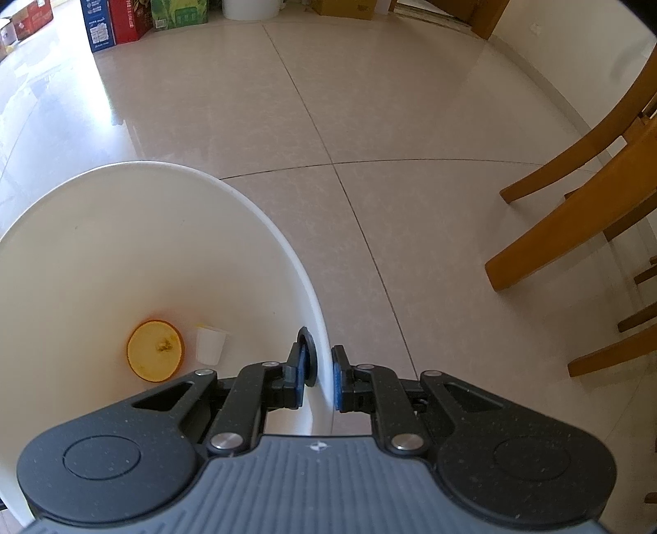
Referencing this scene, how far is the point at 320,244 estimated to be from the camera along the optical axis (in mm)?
498

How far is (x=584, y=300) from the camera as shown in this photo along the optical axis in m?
0.625

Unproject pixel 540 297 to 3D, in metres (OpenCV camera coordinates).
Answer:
(0.490, 0.029, 0.582)

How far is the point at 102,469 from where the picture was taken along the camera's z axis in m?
0.039

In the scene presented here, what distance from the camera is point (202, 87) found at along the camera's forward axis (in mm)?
561

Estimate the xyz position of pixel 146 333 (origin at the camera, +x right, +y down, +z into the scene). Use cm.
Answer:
(-14.4, 3.9, 21.1)

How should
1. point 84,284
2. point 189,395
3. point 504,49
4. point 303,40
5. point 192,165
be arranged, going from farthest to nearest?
point 504,49, point 303,40, point 192,165, point 84,284, point 189,395

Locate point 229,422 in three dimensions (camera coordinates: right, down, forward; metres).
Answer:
(-0.023, 0.032, 0.063)

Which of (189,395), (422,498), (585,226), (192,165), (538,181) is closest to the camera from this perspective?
(422,498)

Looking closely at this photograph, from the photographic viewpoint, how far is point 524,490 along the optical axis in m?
0.037

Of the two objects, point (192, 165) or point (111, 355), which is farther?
point (192, 165)

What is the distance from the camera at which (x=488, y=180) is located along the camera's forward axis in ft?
2.177

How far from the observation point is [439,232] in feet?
1.851

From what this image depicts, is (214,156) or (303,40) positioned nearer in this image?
(214,156)

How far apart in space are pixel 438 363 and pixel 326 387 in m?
0.424

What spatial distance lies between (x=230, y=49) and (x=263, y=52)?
0.097m

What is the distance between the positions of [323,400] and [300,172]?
0.494m

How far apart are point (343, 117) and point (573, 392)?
0.850 meters

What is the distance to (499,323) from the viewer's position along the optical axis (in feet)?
1.737

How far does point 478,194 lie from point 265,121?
50.5 cm

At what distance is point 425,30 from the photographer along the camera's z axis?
0.989m

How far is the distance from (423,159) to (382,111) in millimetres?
165

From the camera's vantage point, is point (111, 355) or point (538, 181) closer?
point (111, 355)
